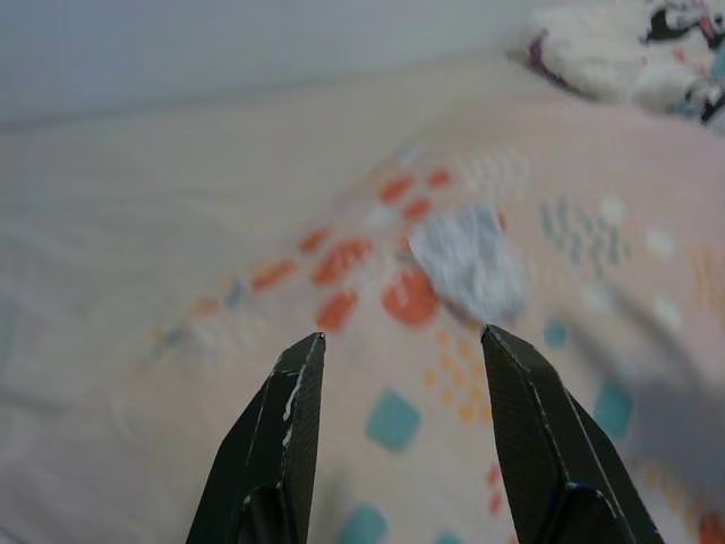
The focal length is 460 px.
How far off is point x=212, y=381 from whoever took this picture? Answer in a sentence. From where the picture was taken, point x=212, y=381 is about 24.8 cm away.
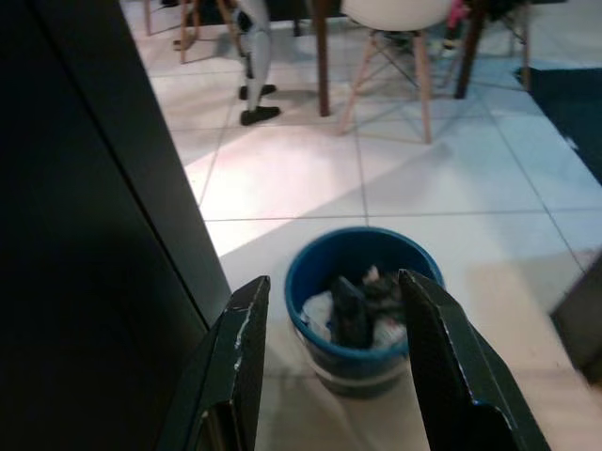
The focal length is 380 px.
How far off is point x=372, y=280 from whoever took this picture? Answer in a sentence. From where the picture was taken, point x=372, y=280 is about 82.0 cm away.
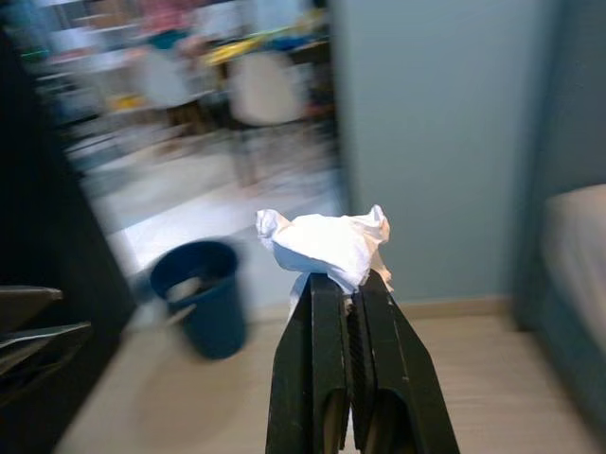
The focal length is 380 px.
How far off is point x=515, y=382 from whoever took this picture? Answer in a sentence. From where the picture was taken, point x=515, y=382 is about 93.0 cm away.
